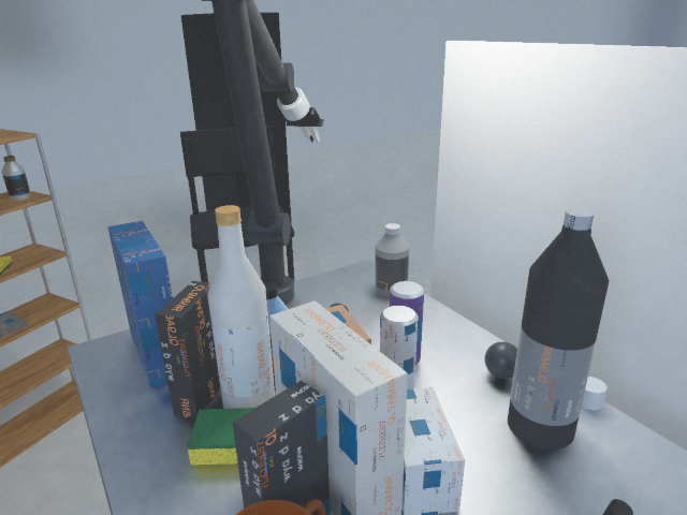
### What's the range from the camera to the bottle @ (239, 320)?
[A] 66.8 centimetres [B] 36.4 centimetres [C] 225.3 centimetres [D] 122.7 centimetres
A

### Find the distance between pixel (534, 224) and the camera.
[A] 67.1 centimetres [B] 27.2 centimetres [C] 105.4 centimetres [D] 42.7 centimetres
C

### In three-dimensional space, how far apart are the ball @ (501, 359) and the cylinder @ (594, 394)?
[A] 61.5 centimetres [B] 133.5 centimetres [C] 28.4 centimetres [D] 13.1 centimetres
D

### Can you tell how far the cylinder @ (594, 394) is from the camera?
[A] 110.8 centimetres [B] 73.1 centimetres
B

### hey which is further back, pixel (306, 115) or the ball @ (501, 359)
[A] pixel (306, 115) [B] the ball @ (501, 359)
A

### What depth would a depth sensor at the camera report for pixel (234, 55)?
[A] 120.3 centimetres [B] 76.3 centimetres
B

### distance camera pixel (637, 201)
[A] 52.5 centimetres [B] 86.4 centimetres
B

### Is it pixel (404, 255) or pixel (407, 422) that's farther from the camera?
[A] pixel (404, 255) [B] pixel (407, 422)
A

